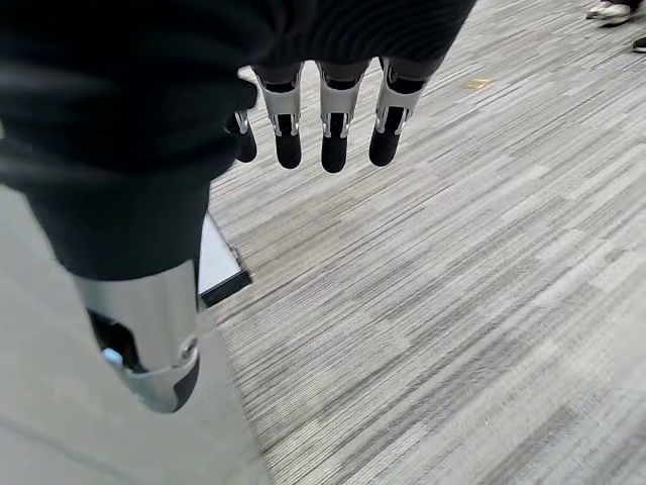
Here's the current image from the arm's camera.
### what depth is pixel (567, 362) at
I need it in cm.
49.3 cm

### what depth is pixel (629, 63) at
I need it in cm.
110.9 cm

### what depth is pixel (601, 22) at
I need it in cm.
143.6 cm

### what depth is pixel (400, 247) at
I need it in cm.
76.8 cm

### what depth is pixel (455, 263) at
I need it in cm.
69.1 cm

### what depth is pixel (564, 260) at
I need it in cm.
62.6 cm

